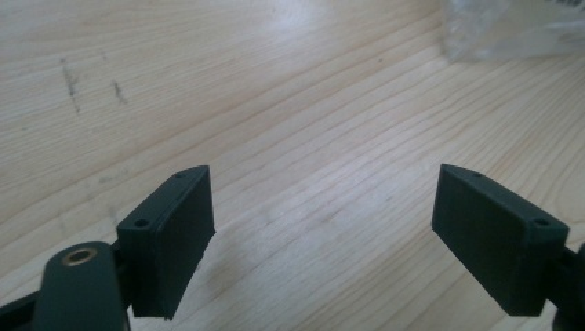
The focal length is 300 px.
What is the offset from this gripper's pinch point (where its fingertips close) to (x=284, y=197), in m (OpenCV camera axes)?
(-0.013, 0.007, 0.020)

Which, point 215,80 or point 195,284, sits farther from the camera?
point 215,80

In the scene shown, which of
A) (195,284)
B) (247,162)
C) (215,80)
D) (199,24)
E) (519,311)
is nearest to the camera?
(519,311)

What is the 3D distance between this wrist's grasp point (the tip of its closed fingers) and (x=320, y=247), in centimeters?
2.9

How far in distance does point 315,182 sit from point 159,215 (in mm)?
81

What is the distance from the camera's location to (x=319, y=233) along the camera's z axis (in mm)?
127

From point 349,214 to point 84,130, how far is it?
133 millimetres

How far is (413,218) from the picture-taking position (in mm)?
132

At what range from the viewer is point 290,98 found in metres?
0.160

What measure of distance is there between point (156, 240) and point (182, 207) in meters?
0.013

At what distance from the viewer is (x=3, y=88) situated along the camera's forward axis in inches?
6.13

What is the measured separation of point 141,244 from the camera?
64mm

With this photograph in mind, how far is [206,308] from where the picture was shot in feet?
0.368

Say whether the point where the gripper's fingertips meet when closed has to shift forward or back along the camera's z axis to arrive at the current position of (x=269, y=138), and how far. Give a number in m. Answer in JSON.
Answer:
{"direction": "forward", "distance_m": 0.034}

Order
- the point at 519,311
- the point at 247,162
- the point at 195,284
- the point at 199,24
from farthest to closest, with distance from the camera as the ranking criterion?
the point at 199,24
the point at 247,162
the point at 195,284
the point at 519,311

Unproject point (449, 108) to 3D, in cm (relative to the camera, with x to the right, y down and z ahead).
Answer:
(8.5, -3.1, 16.2)

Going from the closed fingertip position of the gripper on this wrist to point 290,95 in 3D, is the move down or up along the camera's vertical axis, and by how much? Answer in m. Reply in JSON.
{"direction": "up", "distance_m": 0.045}

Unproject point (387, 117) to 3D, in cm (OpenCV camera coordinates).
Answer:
(4.9, -2.5, 15.7)

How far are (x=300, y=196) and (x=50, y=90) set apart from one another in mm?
143

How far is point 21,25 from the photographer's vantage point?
0.585ft

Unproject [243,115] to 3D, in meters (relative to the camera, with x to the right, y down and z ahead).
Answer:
(-0.025, -0.026, 0.154)

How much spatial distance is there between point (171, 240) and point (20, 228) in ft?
0.327

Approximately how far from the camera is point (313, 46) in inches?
7.06

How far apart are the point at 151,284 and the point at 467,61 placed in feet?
0.651

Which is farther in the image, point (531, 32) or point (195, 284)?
point (531, 32)

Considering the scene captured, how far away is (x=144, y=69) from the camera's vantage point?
0.543ft

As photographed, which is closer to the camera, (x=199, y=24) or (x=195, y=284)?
(x=195, y=284)
